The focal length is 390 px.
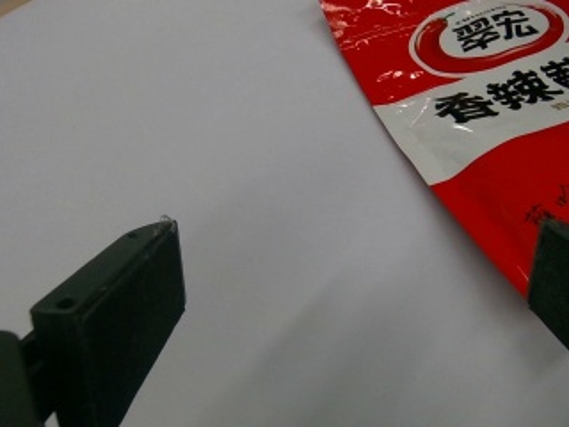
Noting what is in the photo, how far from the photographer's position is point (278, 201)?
0.566ft

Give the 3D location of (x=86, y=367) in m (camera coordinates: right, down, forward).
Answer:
(-0.031, 0.024, 0.063)

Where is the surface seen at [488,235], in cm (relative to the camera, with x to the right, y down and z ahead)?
(7.1, 0.8, 13.0)

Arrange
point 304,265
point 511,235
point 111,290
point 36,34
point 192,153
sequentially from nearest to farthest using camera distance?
point 111,290, point 511,235, point 304,265, point 192,153, point 36,34

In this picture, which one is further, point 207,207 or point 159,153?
point 159,153

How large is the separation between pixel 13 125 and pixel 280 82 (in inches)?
6.59

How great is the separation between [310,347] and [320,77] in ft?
0.476

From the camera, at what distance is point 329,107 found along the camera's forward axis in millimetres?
198

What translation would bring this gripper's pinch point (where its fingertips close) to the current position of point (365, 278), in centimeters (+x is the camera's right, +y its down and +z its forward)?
(1.2, 1.7, 3.2)

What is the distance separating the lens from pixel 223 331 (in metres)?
0.146

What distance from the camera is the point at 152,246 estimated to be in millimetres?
84

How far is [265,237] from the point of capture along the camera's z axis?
164 mm

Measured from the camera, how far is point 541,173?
0.436 feet

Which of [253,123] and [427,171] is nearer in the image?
[427,171]

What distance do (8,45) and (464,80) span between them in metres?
0.328

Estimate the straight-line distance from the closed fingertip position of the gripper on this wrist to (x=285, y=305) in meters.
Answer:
0.046

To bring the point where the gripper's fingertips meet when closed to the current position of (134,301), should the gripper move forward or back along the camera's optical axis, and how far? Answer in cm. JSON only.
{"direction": "back", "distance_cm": 3.7}

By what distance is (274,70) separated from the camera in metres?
0.224

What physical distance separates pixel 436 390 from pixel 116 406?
0.094 m

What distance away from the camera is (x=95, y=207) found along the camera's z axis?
19.5 centimetres

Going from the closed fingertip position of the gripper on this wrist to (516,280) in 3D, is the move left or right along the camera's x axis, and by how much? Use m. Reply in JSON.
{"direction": "right", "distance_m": 0.055}

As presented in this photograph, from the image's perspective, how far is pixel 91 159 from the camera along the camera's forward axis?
216 millimetres

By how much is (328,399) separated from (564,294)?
79 millimetres

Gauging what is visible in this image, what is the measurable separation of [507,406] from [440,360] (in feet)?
0.074

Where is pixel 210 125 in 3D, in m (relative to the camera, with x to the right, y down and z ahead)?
(-0.039, -0.047, 0.210)

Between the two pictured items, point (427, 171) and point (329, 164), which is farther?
point (329, 164)

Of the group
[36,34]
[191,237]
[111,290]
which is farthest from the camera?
[36,34]
